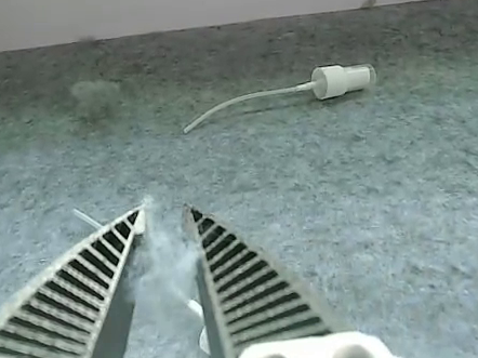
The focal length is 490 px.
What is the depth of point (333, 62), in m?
0.40
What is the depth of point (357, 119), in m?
0.34
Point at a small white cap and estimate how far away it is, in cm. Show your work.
Pixel: (336, 79)
Edge pixels: (315, 84), (375, 75)
Size in the image = sqrt((375 - 315)^2 + (84 - 75)^2) = 61 px
Real size ≈ 4.6 cm
Distance from the camera = focal length * real size / size in the image = 490 * 4.6 / 61 = 37.0 cm
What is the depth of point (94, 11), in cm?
44.6
